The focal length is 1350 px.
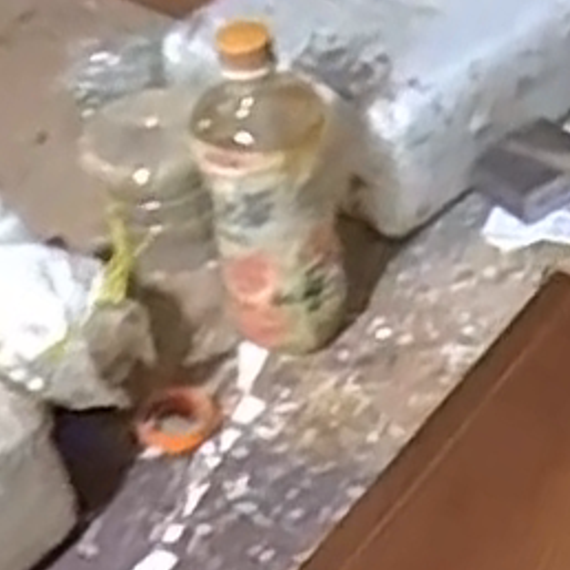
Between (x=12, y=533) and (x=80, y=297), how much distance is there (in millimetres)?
129

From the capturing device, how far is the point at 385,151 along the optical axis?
0.84m

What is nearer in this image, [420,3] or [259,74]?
[259,74]

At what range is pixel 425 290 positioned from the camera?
0.84 meters

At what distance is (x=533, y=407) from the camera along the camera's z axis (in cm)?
65.4

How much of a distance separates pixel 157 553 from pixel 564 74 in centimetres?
42.4

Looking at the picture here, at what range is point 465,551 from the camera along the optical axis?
23.52 inches

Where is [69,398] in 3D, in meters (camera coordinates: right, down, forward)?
(-0.111, 0.058, 0.718)

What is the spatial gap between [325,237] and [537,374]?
15.8 centimetres

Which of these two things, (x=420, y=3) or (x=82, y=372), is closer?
(x=82, y=372)

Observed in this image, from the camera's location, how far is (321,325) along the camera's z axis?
79.5 centimetres

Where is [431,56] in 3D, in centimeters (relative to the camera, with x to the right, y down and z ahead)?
(9.3, -14.5, 84.6)

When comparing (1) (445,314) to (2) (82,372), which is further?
(1) (445,314)

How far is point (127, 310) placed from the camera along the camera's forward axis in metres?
0.71

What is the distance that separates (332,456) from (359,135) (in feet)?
0.68

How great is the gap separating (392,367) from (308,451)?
0.08 metres

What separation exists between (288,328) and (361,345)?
54mm

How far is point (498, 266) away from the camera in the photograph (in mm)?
852

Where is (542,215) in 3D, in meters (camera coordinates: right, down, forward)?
(0.166, -0.045, 0.860)

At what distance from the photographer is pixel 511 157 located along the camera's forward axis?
898 mm

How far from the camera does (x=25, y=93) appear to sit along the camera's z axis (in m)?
1.06
